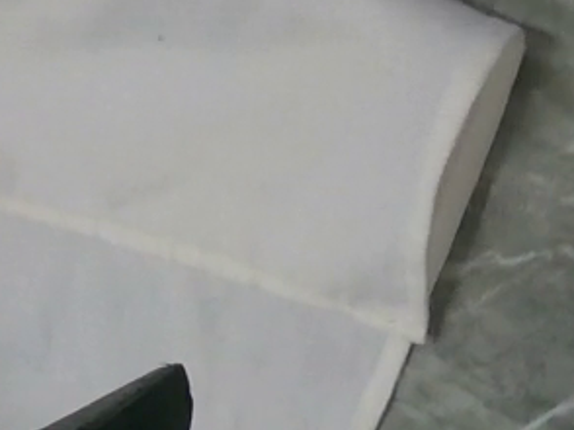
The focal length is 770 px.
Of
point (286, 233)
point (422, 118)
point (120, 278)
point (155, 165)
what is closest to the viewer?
point (422, 118)

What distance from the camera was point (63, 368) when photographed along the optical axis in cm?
37.7

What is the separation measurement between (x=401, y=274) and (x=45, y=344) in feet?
0.640

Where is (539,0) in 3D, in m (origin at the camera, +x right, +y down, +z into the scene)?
(0.071, -0.060, 0.214)

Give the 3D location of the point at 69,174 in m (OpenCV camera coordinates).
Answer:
(-0.087, -0.015, 0.333)

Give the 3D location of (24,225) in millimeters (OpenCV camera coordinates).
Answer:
(-113, 6, 357)

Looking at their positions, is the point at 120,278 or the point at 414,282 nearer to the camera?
the point at 414,282

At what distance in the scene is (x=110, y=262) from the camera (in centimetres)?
33.8

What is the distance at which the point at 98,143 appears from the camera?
321 millimetres

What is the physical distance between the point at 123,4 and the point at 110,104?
39mm

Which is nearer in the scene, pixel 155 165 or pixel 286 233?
pixel 286 233

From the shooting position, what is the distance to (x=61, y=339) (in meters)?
0.370

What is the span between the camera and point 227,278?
30.6 centimetres

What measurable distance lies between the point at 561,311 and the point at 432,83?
83 mm

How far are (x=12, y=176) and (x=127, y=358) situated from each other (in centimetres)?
9.1

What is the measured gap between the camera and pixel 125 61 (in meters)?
0.301

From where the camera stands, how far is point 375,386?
28.3 cm

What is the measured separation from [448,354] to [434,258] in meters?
0.036

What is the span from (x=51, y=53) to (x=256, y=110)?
0.306 ft

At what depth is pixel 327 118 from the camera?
0.859 feet

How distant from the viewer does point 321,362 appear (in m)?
0.294

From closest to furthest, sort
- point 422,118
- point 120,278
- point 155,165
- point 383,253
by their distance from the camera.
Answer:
point 422,118 → point 383,253 → point 155,165 → point 120,278

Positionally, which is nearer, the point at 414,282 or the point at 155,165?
the point at 414,282
